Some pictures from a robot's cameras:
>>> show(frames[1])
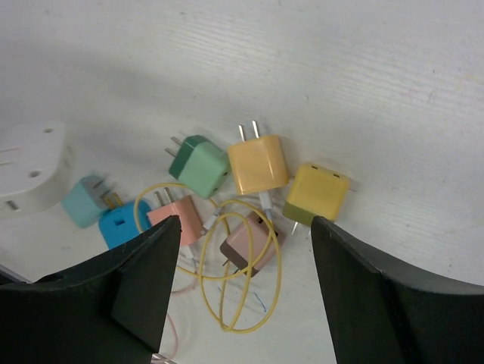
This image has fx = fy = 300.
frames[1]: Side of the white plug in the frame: left.
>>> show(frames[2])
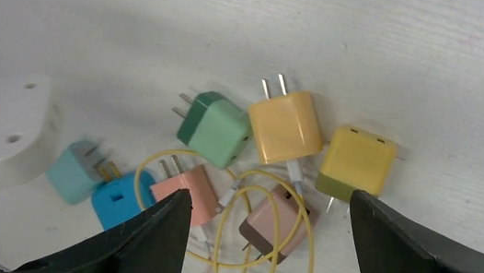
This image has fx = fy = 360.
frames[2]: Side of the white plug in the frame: left.
